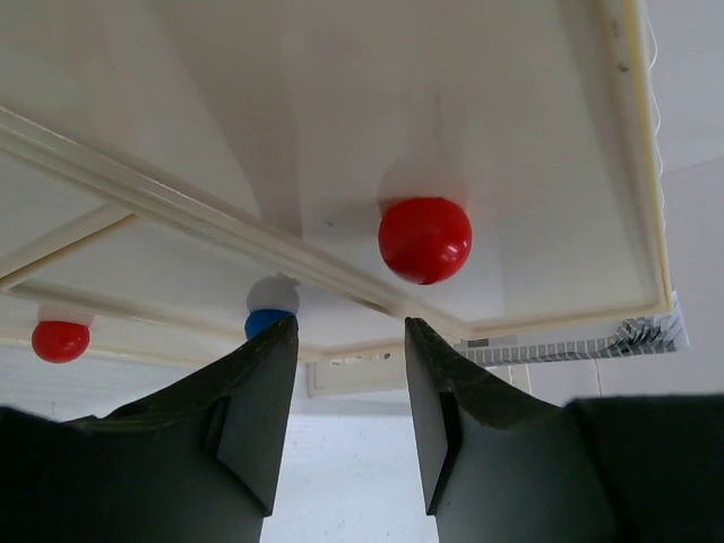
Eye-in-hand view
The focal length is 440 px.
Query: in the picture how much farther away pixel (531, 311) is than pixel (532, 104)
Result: 10.3 centimeters
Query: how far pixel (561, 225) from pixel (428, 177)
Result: 3.8 centimeters
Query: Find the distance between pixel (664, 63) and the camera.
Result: 50.8 centimeters
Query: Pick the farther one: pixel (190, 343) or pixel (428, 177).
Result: pixel (190, 343)
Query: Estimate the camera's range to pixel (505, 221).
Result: 9.4 centimeters
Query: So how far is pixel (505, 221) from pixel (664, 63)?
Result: 57.3 centimeters
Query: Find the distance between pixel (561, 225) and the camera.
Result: 9.7 centimeters
